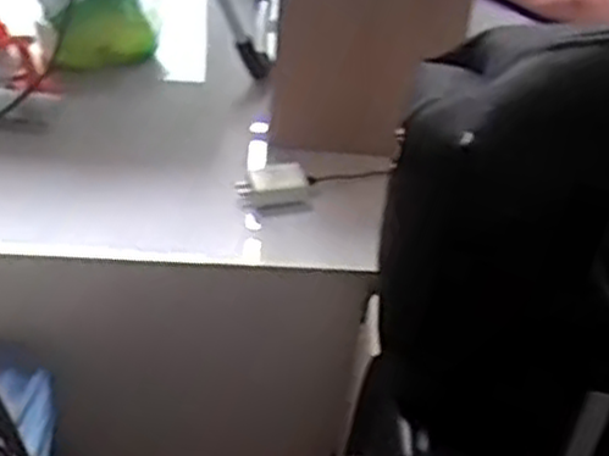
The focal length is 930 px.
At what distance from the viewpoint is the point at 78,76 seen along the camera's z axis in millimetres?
1143

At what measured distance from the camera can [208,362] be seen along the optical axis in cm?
101.3

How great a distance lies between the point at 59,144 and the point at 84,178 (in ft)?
0.165

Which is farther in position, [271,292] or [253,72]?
[253,72]

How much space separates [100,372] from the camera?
1.018 metres

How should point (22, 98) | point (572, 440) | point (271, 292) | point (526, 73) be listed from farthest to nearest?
1. point (22, 98)
2. point (271, 292)
3. point (572, 440)
4. point (526, 73)

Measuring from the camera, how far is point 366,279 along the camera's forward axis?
35.95 inches

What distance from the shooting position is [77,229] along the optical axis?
111.8cm

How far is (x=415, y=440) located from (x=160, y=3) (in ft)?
3.037

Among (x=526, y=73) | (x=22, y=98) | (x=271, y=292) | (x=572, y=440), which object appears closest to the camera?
(x=526, y=73)

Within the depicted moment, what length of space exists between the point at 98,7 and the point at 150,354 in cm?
42.4

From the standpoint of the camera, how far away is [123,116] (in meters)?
1.061

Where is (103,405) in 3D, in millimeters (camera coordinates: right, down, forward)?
(-225, 198, 1040)

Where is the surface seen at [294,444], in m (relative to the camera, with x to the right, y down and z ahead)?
(-0.011, 0.244, 1.060)

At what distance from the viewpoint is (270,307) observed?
96.1cm

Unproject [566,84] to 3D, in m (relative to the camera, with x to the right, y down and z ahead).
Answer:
(0.188, -0.103, 0.670)

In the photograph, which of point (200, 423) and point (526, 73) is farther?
point (200, 423)

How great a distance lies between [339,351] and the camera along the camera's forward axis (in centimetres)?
98.1

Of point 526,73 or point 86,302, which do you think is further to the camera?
point 86,302

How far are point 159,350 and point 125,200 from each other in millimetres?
199

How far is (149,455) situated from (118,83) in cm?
42.7

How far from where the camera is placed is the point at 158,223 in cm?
111.5

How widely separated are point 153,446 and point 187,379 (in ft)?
0.336
